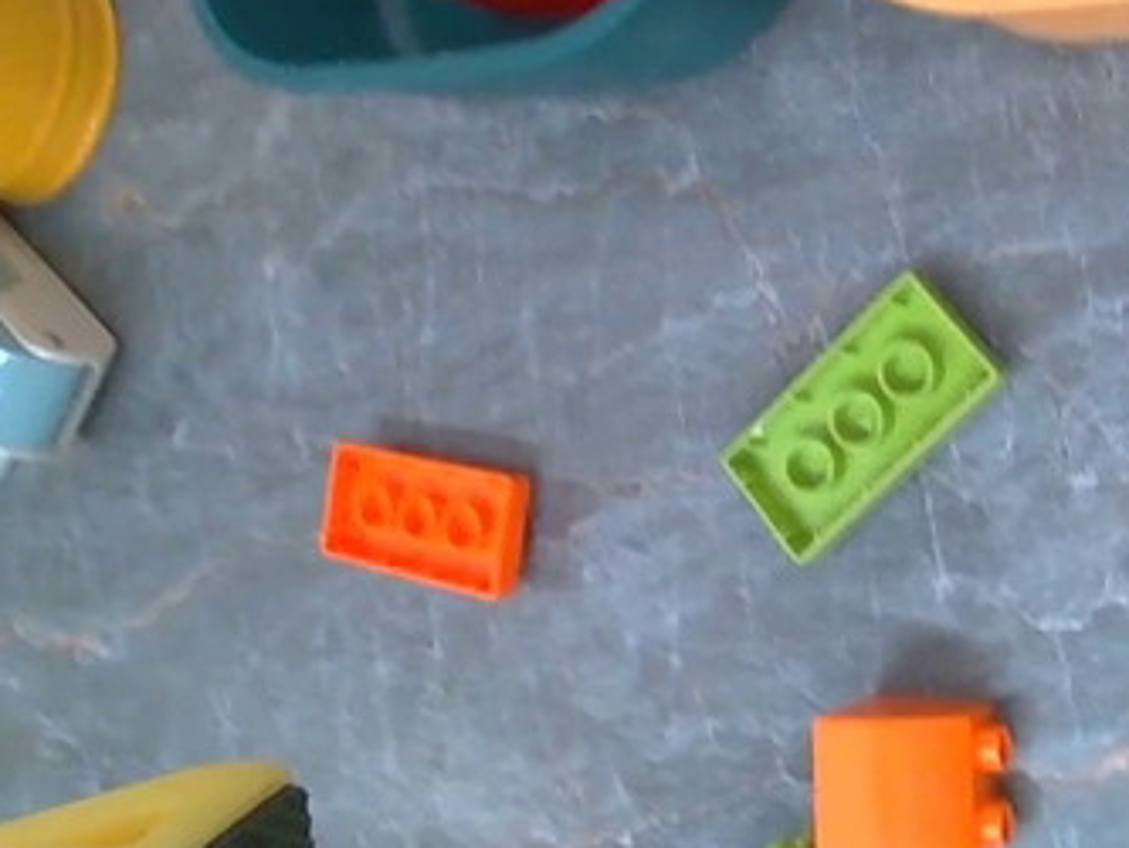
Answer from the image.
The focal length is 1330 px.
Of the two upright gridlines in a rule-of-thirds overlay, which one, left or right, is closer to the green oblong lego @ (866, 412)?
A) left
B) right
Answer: B) right
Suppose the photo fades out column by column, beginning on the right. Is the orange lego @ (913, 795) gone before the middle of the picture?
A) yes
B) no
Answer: A) yes
